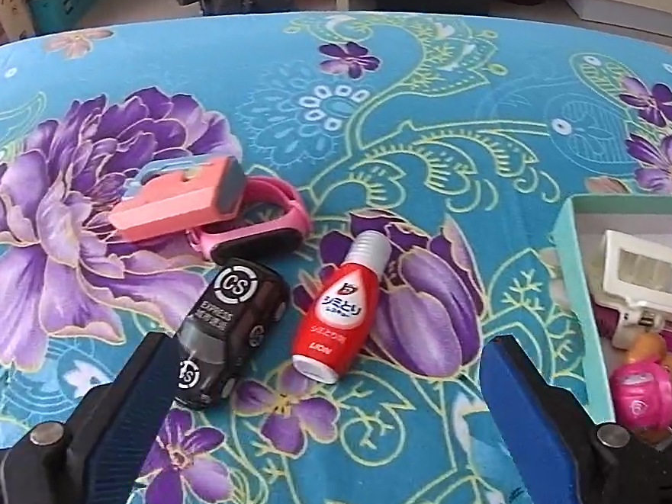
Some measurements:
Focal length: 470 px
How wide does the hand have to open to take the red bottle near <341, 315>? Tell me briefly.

Just about 0.027 meters.

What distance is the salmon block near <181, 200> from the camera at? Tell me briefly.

Estimated at 0.211 meters.

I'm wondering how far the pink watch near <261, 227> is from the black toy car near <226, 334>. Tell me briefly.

Around 0.058 meters, point to point.

